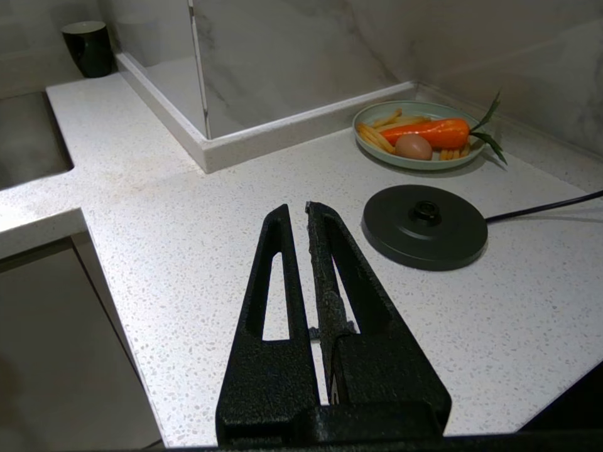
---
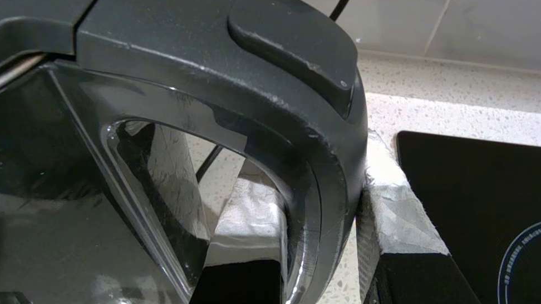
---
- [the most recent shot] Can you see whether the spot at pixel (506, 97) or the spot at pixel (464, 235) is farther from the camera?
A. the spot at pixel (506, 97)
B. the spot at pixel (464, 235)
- A. the spot at pixel (506, 97)
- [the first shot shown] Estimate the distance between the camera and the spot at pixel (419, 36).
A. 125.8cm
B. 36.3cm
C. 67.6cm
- C. 67.6cm
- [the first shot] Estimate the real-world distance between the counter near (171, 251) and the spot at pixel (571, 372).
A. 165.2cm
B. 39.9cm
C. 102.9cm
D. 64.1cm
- B. 39.9cm
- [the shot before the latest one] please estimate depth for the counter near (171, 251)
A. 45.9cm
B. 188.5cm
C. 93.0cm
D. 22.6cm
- A. 45.9cm
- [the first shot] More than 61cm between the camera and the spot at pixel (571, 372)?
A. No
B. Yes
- A. No
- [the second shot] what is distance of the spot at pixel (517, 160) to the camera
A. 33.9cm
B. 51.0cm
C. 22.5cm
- A. 33.9cm
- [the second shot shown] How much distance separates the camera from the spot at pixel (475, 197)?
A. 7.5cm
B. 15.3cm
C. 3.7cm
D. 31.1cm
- D. 31.1cm
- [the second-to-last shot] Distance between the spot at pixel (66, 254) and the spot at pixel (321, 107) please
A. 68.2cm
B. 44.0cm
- B. 44.0cm
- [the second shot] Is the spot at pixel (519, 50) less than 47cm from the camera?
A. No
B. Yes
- B. Yes
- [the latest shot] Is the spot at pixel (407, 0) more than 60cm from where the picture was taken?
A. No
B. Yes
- A. No
